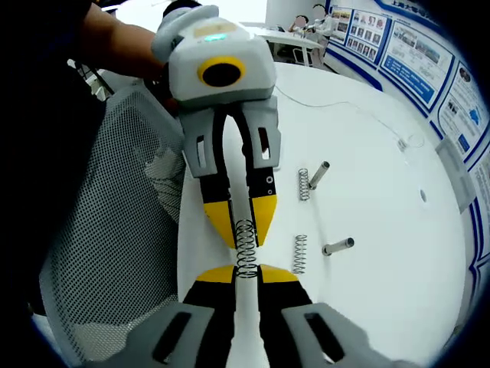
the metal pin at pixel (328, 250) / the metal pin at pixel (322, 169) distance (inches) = 4
